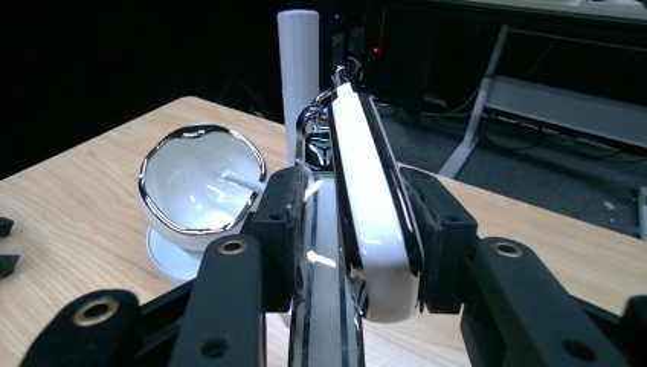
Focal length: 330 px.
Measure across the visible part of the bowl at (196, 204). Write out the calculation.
True size ≈ 12.6 cm
Opposite edges: (153, 228), (243, 137)
Size in pixels = √((243 - 153)² + (228 - 137)²) = 128 px
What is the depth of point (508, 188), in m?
1.45
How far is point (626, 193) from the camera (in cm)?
142.3
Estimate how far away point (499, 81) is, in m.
1.43
